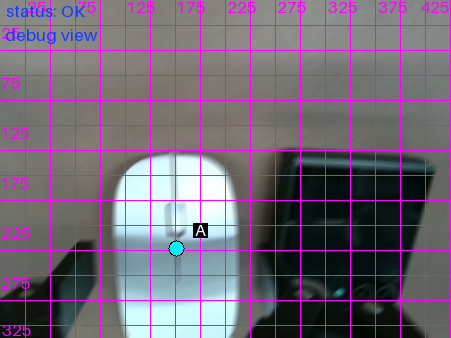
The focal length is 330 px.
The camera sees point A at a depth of 15 cm.
